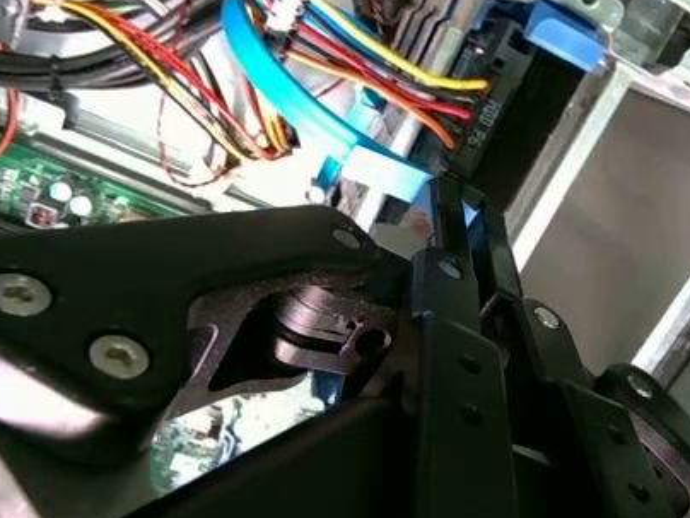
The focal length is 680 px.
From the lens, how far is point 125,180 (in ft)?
1.009

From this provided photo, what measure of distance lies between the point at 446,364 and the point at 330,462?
21mm

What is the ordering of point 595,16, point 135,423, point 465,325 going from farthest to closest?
point 595,16 → point 465,325 → point 135,423

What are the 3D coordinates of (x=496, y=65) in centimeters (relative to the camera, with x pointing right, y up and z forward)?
(3.5, 4.4, 15.3)

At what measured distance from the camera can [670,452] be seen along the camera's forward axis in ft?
0.341

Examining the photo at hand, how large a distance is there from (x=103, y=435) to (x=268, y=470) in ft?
0.057

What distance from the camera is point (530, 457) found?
0.298 ft

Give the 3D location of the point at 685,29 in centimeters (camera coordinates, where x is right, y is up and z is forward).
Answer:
(7.9, 5.4, 15.1)

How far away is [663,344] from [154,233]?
0.427 ft

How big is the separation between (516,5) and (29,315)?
0.122 m

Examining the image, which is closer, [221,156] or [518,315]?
[518,315]

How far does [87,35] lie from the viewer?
28.7 centimetres

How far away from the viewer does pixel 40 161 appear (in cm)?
29.8

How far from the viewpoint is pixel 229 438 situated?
13.90 inches

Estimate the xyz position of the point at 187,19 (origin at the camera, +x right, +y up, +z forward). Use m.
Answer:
(-0.053, 0.081, 0.235)

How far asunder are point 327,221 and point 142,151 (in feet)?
0.699

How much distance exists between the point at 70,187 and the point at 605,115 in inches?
8.98

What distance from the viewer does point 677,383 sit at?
0.532ft

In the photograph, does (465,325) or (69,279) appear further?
(465,325)

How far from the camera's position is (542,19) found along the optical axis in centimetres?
14.0

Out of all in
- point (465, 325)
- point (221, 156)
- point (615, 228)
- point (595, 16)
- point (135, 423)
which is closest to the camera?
point (135, 423)

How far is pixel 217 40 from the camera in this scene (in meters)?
0.269
